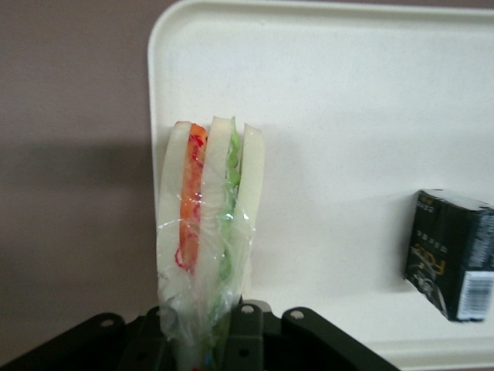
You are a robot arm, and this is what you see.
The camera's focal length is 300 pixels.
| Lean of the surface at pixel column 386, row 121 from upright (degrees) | 89 deg |
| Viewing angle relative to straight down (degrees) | 12 deg |
